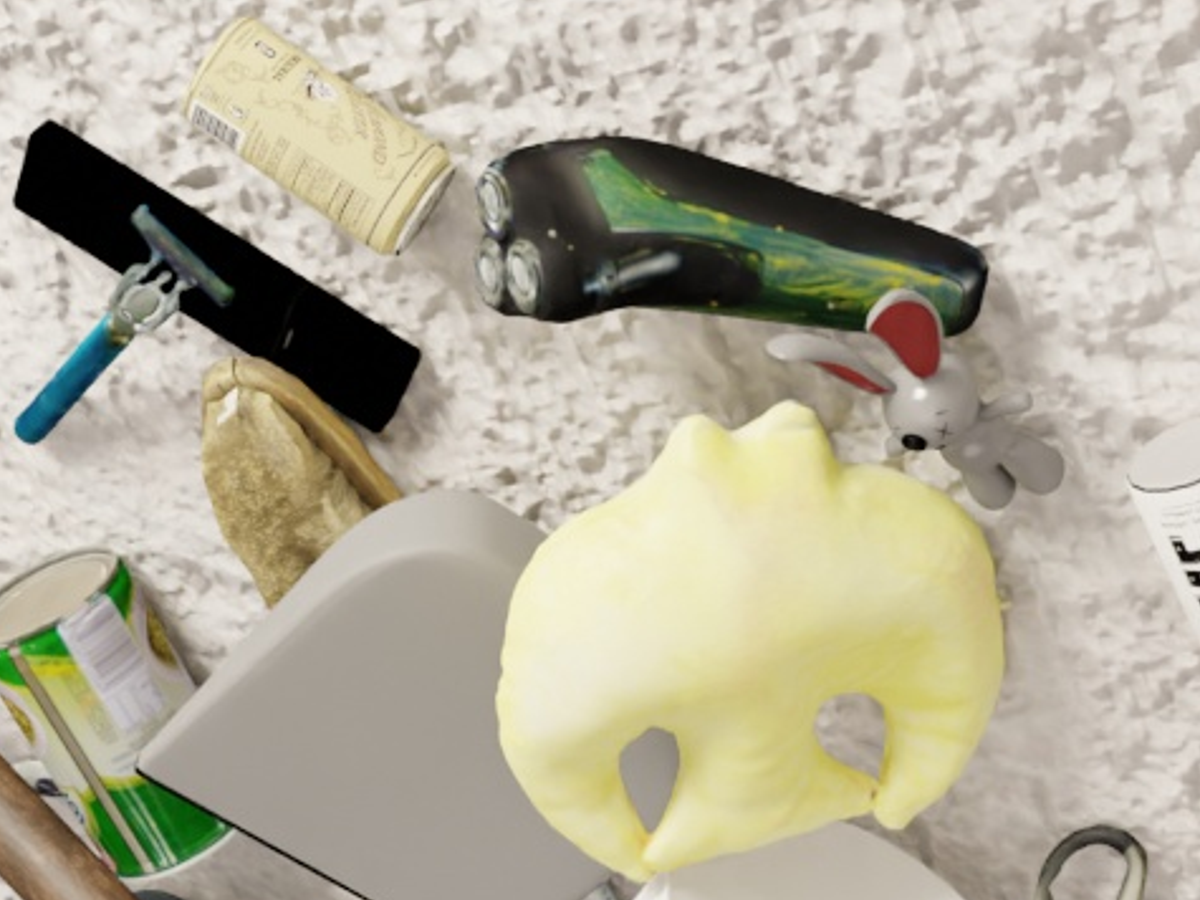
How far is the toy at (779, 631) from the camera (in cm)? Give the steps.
Opposite edges: (500, 641), (1006, 641)
Real span parallel to the image plane: about 15.9 cm
Span in the image = 1006 - 500 = 506 px
Focal length: about 2320 px
Depth = focal length * real span / span in the image = 2320 * 15.9 / 506 = 72.9 cm
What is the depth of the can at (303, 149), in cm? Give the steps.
Opposite edges: (203, 59), (430, 214)
Real span parallel to the image plane: about 8.5 cm
Span in the image = sqrt((430 - 203)^2 + (214 - 59)^2) = 275 px
Depth = focal length * real span / span in the image = 2320 * 8.5 / 275 = 71.7 cm
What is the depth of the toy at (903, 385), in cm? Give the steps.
Opposite edges: (811, 331), (1038, 494)
Real span parallel to the image plane: about 8.2 cm
Span in the image = sqrt((1038 - 811)^2 + (494 - 331)^2) = 279 px
Depth = focal length * real span / span in the image = 2320 * 8.2 / 279 = 68.2 cm
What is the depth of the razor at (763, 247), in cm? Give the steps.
Opposite edges: (481, 241), (984, 257)
Real span parallel to the image plane: about 14.7 cm
Span in the image = sqrt((984 - 481)^2 + (257 - 241)^2) = 503 px
Depth = focal length * real span / span in the image = 2320 * 14.7 / 503 = 67.8 cm
